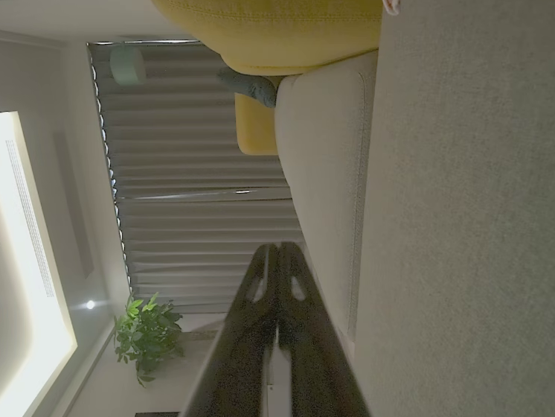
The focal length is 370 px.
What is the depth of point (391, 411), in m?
0.322
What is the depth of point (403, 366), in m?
0.293
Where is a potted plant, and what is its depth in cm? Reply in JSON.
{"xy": [144, 333], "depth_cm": 350.9}
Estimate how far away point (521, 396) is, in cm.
16.4
